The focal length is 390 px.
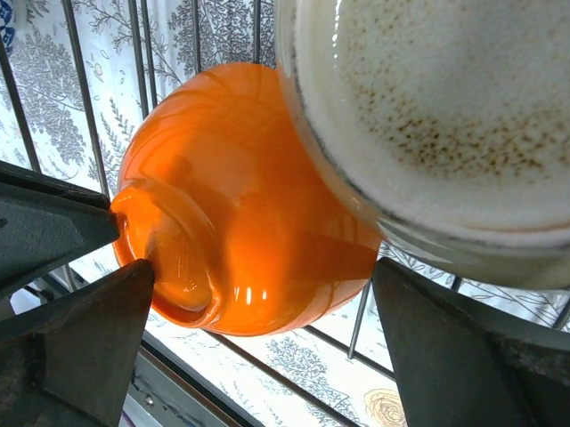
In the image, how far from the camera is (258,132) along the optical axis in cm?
12.1

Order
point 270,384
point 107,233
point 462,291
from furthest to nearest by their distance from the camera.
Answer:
1. point 270,384
2. point 462,291
3. point 107,233

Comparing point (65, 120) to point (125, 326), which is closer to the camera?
point (125, 326)

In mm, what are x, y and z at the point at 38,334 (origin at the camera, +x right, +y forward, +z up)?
(-49, 73, -24)

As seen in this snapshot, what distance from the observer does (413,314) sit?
11.0 cm

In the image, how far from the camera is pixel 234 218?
0.118 m

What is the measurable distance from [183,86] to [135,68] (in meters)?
0.103

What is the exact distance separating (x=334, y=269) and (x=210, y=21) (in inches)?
5.09

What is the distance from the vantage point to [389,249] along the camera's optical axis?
173 mm

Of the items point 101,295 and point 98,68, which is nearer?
point 101,295

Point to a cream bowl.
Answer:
[462, 116]

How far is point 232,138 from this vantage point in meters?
0.120

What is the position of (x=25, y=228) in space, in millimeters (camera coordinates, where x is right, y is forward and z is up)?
(-83, 118, -5)

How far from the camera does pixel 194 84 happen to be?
0.458 ft

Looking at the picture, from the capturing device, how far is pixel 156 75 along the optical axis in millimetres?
215

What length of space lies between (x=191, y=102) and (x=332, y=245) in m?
0.069

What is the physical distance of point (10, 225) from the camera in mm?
115

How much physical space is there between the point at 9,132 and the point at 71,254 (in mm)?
331
